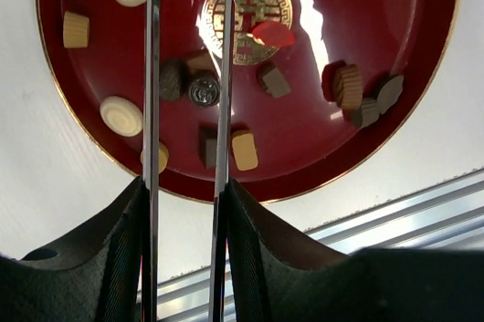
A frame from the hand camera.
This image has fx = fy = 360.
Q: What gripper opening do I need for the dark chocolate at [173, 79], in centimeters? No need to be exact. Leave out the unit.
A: 2
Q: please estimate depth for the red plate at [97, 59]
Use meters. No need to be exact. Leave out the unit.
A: 0.28
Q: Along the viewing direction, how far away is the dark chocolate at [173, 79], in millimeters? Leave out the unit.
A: 271
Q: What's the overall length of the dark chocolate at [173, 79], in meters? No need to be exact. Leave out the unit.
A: 0.03
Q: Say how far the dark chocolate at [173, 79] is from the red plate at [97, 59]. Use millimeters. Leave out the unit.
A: 64
